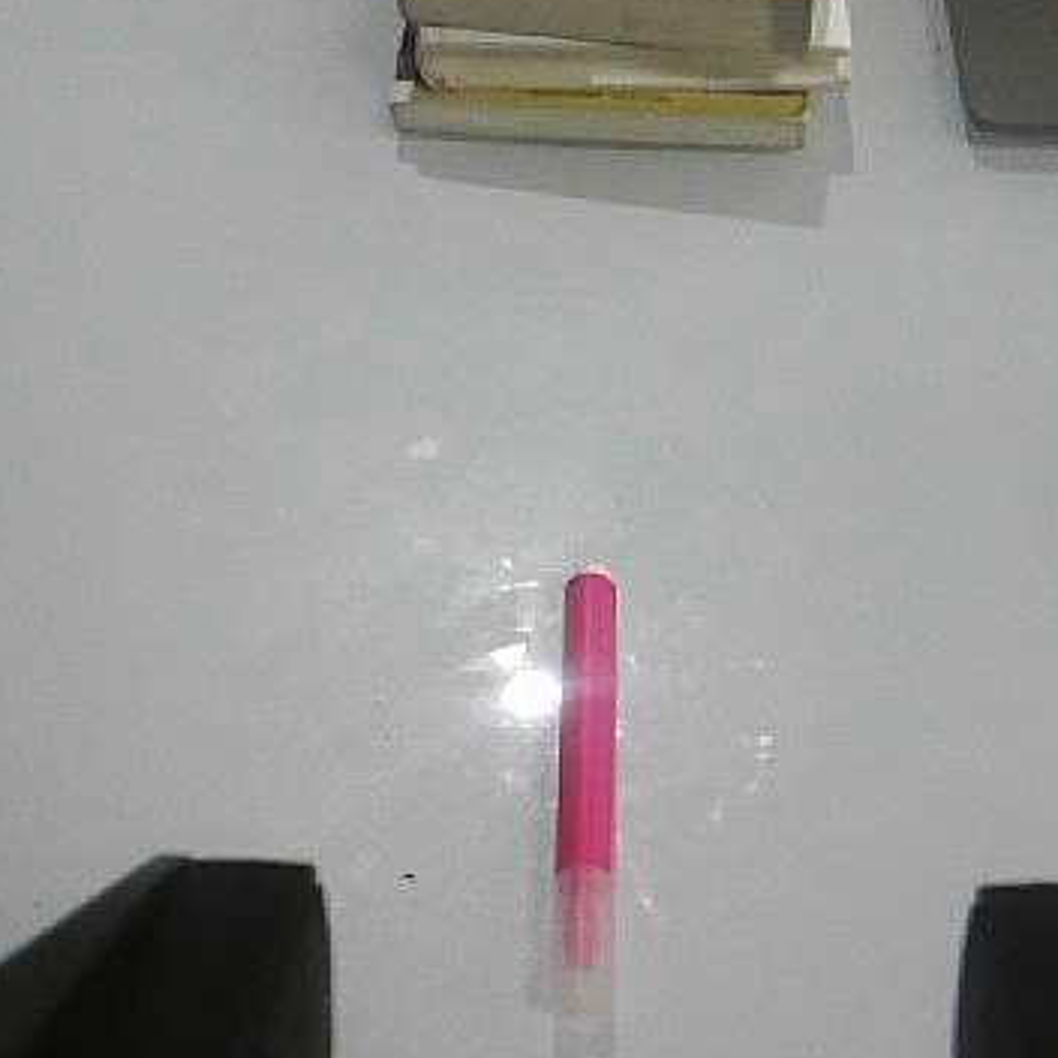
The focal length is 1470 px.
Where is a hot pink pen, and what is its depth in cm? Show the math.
Location: (587, 722)
Edges: (584, 572), (584, 1011)
Apparent span = 1011 − 572 = 439 px
Physical span ≈ 12.7 cm
Depth = focal length × physical span / apparent span = 1470 × 12.7 / 439 = 42.5 cm
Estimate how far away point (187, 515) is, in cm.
45.6
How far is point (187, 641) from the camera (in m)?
0.432
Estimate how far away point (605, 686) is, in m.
0.417
